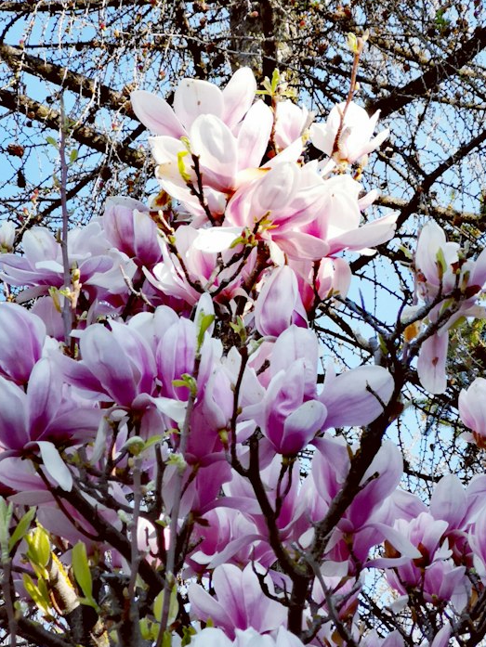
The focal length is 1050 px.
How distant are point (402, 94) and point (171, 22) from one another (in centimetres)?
87

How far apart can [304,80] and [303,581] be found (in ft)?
9.51

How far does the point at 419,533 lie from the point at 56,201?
2.35 meters

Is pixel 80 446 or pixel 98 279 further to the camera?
pixel 98 279

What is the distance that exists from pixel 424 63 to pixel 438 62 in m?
0.32

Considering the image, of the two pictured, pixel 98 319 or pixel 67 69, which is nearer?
pixel 98 319

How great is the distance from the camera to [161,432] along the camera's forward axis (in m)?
1.22

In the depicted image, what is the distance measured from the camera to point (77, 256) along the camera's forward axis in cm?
168

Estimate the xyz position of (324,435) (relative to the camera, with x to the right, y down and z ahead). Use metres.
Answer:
(0.10, 0.14, 1.32)

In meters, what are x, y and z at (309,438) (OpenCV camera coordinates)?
(0.08, 0.13, 1.20)

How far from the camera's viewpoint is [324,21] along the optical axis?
12.6 ft

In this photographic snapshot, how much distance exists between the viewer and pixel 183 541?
1.26 meters

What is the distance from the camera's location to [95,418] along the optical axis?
1214 mm

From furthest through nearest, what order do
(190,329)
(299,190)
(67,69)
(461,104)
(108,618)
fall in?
(461,104) → (67,69) → (299,190) → (190,329) → (108,618)

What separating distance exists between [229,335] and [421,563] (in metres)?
0.50

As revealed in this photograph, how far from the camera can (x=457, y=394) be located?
149 inches

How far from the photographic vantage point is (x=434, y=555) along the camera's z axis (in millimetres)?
1668

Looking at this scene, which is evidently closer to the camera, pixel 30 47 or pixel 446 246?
pixel 446 246

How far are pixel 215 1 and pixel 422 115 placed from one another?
36.0 inches

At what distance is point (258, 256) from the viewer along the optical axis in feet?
4.91

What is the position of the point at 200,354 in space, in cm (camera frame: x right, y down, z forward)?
(-5, 3, 116)

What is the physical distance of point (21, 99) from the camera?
361cm

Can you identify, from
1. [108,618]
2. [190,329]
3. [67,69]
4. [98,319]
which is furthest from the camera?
[67,69]
